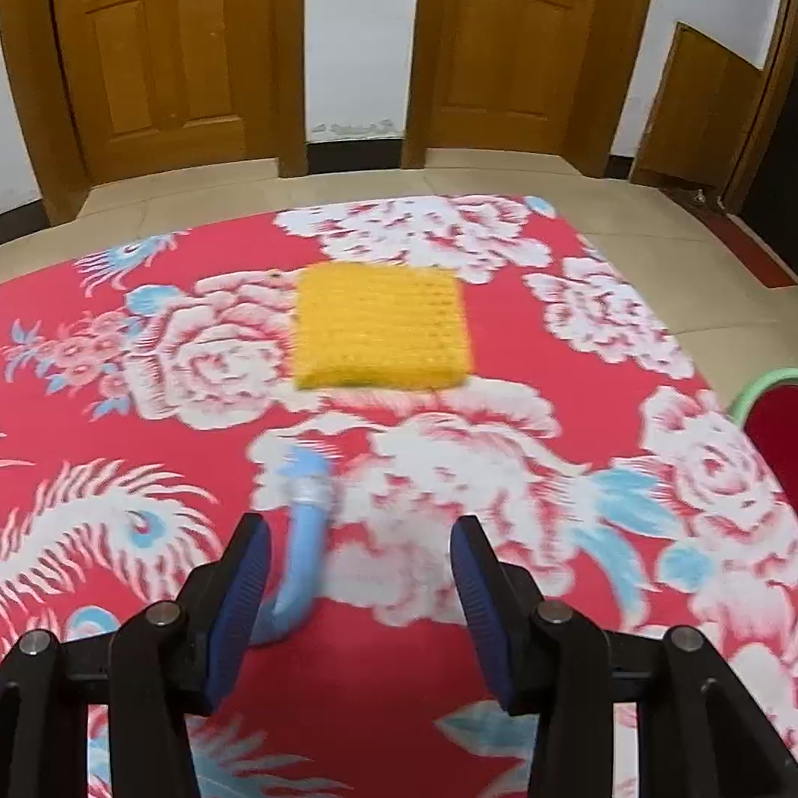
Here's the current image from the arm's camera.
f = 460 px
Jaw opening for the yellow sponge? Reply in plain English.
Looks like 79 mm.

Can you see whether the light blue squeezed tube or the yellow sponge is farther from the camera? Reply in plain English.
I'd go with the yellow sponge.

